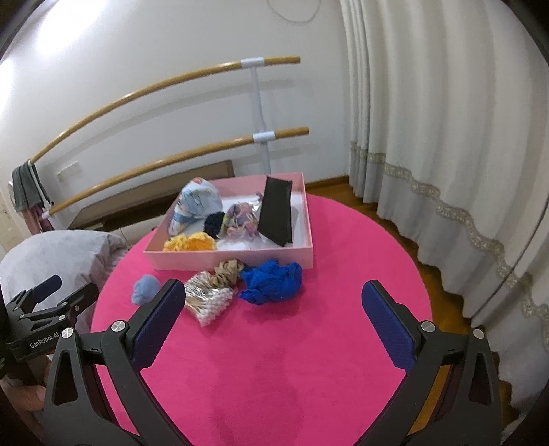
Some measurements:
[request] Compare the depth of the surface at (x=419, y=266) and the surface at (x=225, y=325). Which is farther?
[reply] the surface at (x=419, y=266)
[request] Any idea how far the surface at (x=419, y=266) is from the surface at (x=322, y=307)? Use inches.
[reply] 46 inches
[request] The surface at (x=322, y=307) or the surface at (x=128, y=88), which one's closer?
[reply] the surface at (x=322, y=307)
